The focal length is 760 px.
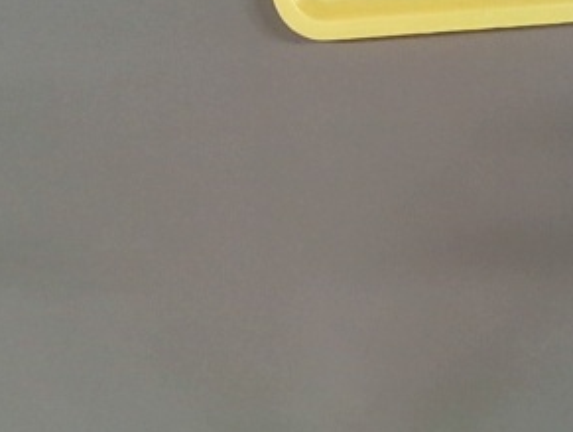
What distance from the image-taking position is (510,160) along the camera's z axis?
0.591 meters

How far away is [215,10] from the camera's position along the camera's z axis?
1.865ft

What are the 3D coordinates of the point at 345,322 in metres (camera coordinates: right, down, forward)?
(0.051, 0.091, 0.654)

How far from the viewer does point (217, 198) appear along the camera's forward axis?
0.622m

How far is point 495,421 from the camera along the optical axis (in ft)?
2.228

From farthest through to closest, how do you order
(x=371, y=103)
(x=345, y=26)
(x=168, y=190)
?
(x=168, y=190), (x=371, y=103), (x=345, y=26)

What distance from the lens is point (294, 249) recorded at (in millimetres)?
633

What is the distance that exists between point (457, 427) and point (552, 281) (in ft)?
0.533

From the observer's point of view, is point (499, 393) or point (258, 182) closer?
point (258, 182)

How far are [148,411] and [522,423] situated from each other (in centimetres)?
33.7

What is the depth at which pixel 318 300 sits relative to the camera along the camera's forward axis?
64.8 cm

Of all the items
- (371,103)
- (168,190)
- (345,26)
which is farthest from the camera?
(168,190)

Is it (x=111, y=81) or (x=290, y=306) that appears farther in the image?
(x=290, y=306)

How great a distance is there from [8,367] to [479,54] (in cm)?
48.5

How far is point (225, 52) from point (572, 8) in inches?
10.08

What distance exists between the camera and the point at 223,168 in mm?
612

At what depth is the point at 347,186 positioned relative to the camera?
61.0 cm

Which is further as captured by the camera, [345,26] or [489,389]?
[489,389]

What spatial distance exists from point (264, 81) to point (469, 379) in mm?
314

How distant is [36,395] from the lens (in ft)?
2.309

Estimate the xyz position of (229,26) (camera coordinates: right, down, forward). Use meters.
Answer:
(-0.042, -0.142, 0.572)

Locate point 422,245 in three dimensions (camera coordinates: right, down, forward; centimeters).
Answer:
(11.2, 2.4, 62.3)

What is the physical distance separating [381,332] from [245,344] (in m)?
0.118
